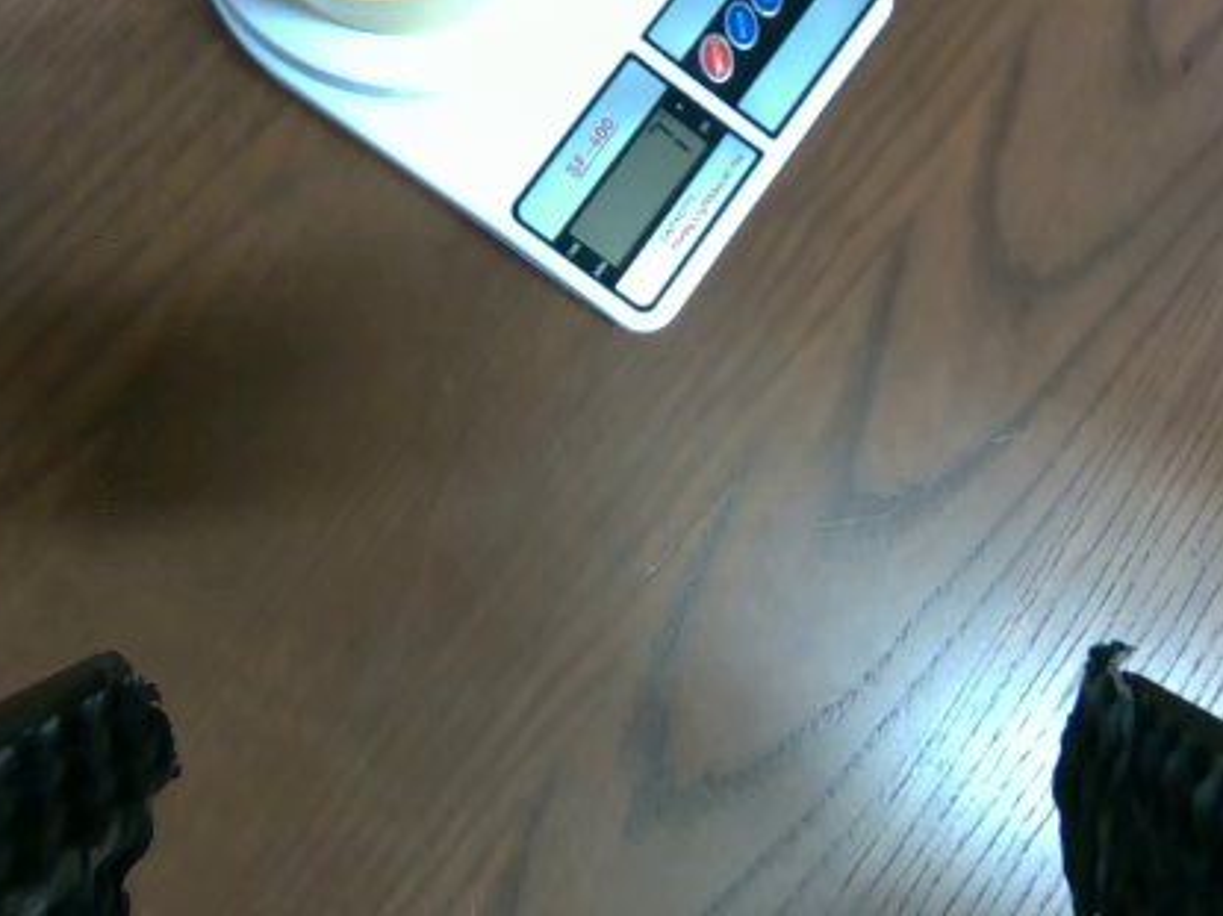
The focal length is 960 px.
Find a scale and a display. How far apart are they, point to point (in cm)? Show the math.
Scale: at (596, 110), depth ≈ 31.0 cm
Display: at (661, 160), depth ≈ 31.2 cm
Offset in the image plane ≈ 2.6 cm
Depth offset = 31.2 - 31.0 = 0.2 cm
Total distance = √(offset in the image plane² + depth offset²) = √(2.6² + 0.2²) = 2.6 cm
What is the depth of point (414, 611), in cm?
30.9
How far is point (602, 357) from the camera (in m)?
0.32
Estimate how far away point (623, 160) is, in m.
0.31
